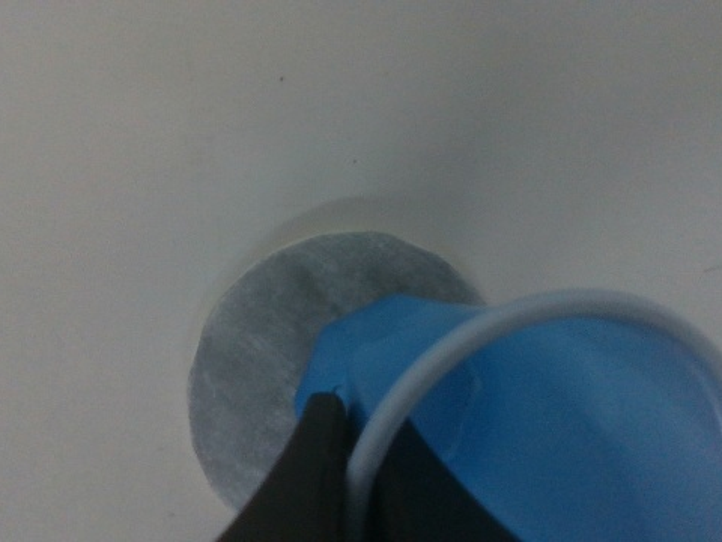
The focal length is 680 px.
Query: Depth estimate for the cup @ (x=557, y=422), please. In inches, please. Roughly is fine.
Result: 7
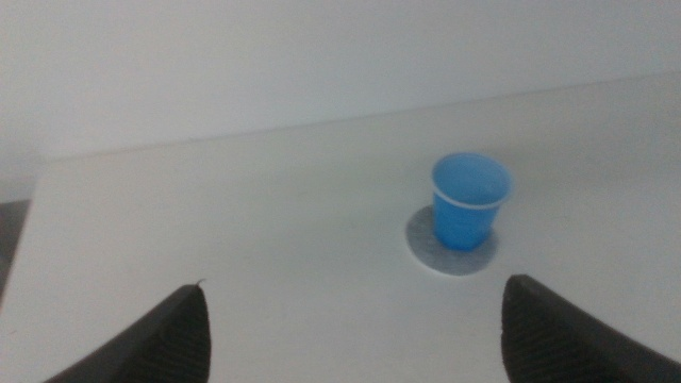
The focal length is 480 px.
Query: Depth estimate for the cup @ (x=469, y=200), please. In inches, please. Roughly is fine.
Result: 17
